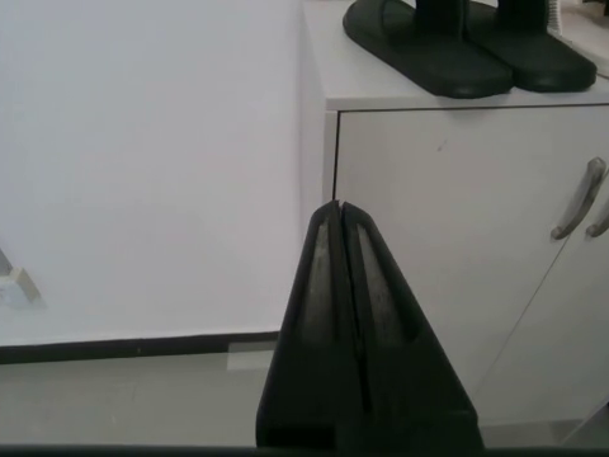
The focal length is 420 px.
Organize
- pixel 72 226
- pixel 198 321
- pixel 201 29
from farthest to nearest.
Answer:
pixel 198 321
pixel 72 226
pixel 201 29

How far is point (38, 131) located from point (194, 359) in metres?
0.563

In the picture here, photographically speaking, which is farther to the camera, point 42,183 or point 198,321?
point 198,321

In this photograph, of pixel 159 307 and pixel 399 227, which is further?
pixel 159 307

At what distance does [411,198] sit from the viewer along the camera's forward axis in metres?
0.344

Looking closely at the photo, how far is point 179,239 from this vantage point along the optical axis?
70.6 centimetres

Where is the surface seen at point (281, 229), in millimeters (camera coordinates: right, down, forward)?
(-42, 1, 707)

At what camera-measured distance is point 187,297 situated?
80.5 centimetres

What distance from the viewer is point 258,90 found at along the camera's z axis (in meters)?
0.554

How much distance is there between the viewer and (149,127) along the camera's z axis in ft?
1.895

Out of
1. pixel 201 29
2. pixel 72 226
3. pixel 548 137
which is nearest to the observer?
pixel 548 137

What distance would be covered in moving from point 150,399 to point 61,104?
60.3cm

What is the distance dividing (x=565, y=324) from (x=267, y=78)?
1.612 ft

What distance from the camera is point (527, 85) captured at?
0.295 m

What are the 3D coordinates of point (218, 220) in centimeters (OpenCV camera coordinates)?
(-14.3, -1.4, 68.6)

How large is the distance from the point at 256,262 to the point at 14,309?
0.480 meters

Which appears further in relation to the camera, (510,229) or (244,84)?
(244,84)

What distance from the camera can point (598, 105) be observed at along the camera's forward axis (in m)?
0.307

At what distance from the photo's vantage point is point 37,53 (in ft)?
1.661

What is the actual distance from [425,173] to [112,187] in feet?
1.625

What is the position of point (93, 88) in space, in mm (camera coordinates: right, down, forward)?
(-276, -183, 538)

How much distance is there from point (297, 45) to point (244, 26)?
0.069 meters

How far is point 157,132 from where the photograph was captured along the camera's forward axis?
584 millimetres
